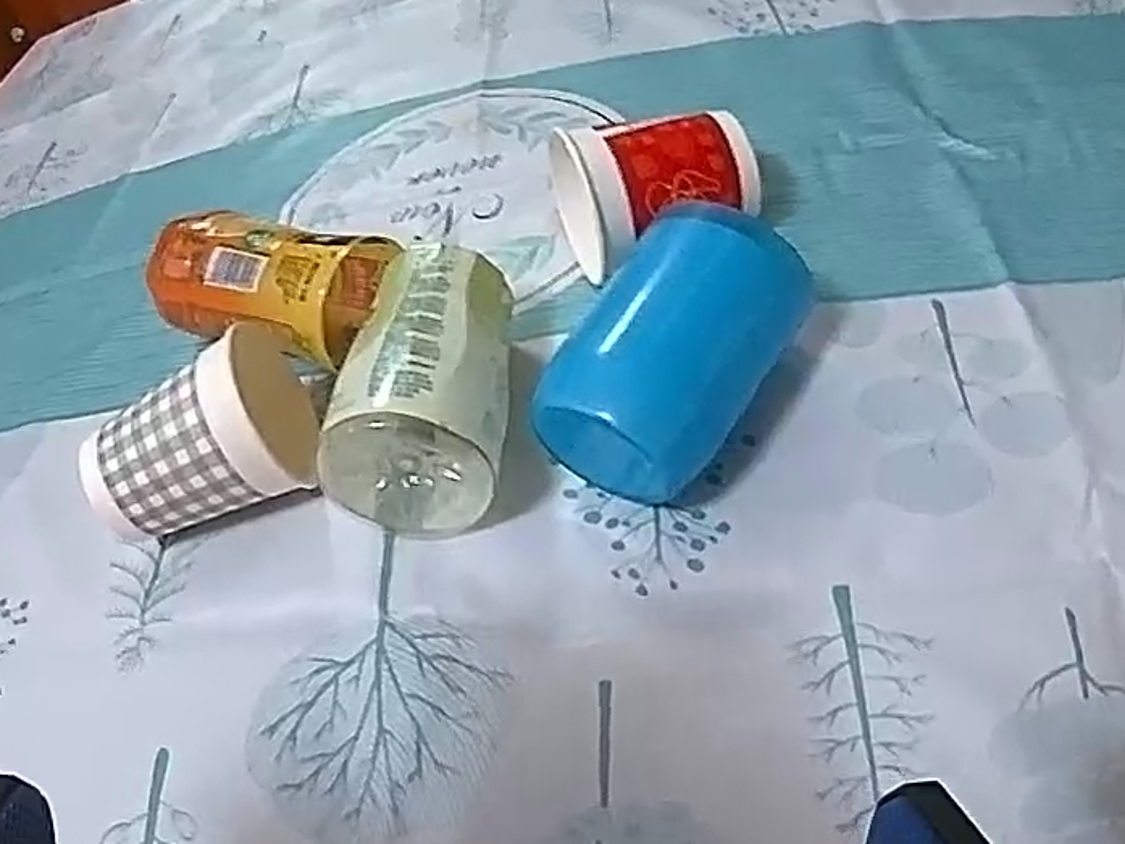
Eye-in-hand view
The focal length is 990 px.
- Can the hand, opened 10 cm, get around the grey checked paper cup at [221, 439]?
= yes
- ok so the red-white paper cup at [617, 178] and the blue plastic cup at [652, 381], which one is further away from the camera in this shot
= red-white paper cup
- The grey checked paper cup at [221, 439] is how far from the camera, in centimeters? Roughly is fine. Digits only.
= 38
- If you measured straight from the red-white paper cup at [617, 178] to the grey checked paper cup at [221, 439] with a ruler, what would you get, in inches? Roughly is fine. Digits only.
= 8
